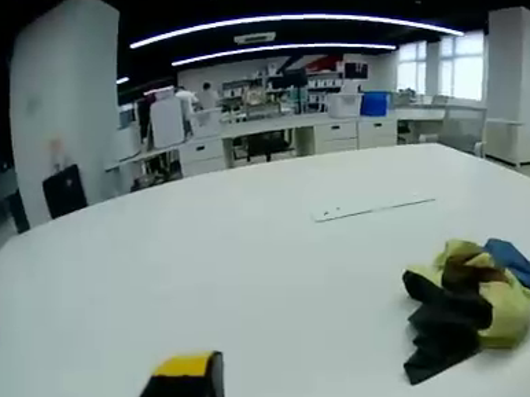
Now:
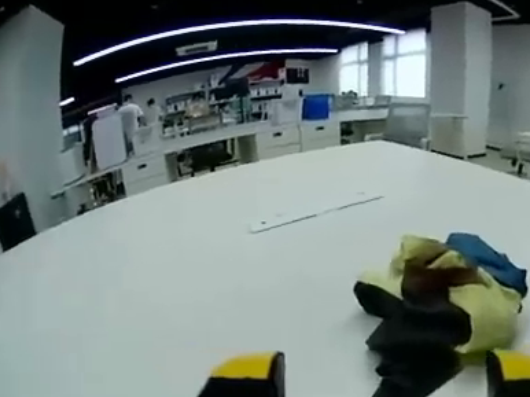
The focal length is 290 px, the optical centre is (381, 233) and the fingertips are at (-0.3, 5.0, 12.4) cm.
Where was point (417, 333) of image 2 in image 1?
[449, 316]
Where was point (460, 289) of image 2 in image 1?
[488, 284]
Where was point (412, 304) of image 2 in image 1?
[449, 292]
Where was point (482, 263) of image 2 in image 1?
[511, 266]
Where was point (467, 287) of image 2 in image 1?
[494, 284]
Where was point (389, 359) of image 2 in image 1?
[425, 333]
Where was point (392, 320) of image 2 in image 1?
[430, 304]
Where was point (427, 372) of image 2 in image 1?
[454, 348]
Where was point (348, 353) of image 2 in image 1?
[389, 328]
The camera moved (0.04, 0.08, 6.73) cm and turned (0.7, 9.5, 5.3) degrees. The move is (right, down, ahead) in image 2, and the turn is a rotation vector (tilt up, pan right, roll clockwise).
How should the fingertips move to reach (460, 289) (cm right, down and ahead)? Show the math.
In image 1: (488, 284)
Lens distortion: too large to triangulate
Depth by eye ~ 26.5 cm
Right of the camera ~ 7.5 cm
Down from the camera ~ 5.3 cm
Offset = (right, down, depth) - fingertips = (7.5, 5.3, 26.5) - (-0.3, 5.0, 12.4) = (7.8, 0.3, 14.1) cm
Is that point where the fingertips would close? no
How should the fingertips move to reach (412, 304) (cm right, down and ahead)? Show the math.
In image 1: (449, 292)
Lens distortion: small
Without the rotation = (449, 292) rotated by (-0.7, -9.5, -5.3) degrees = (405, 290)
Parallax in y = 290 - 304 = -14 px
Pixels from centre = 290 - 233 = 57 px
Depth = (focal length * move down - pixels from centre * move ahead) / parallax = (290 * 0.08 - 57 * 6.73) / (-14) = (23.2 - 383.61) / (-14) = -360.41 / (-14) = 25.7 cm
Right of the camera = (x - centre x) * depth / focal length = (412 - 381) * 25.7 / 290 = 2.7 cm
Down from the camera = (y - centre y) * depth / focal length = (304 - 233) * 25.7 / 290 = 6.3 cm
Offset = (right, down, depth) - fingertips = (2.7, 6.3, 25.7) - (-0.3, 5.0, 12.4) = (3.0, 1.3, 13.3) cm
Is that point where the fingertips would close? no
